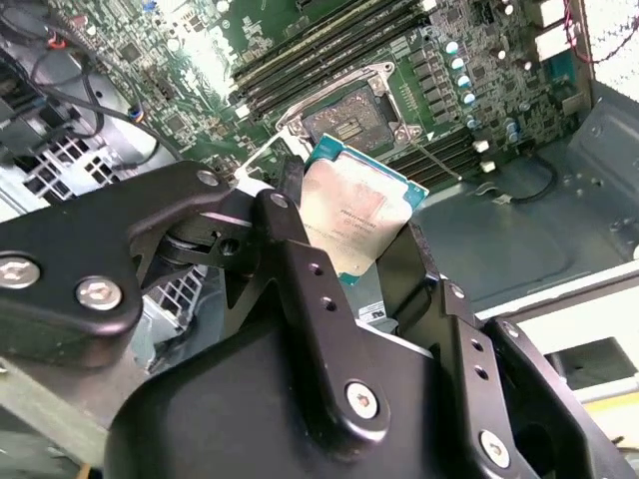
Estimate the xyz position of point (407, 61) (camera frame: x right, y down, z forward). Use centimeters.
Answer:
(6.6, -12.9, 28.9)

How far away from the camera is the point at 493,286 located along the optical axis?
0.827 ft

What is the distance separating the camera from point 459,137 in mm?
320

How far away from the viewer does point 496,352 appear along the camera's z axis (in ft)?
0.355

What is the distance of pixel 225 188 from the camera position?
106 millimetres

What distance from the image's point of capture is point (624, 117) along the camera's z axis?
233 millimetres

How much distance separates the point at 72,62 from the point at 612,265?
0.386 metres

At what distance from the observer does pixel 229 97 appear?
0.292 m

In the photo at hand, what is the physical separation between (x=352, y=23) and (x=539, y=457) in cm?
27.2

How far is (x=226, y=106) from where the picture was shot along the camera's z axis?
1.026 ft

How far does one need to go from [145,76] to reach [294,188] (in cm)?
23.9

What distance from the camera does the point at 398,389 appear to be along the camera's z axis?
0.077 metres

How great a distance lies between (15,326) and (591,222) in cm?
29.0

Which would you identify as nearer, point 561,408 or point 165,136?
point 561,408

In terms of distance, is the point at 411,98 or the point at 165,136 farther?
the point at 165,136

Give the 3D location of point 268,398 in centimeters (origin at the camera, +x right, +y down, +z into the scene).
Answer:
(-0.8, 2.6, 6.3)

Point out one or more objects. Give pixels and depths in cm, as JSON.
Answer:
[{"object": "cpu", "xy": [354, 214], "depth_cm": 14.4}]
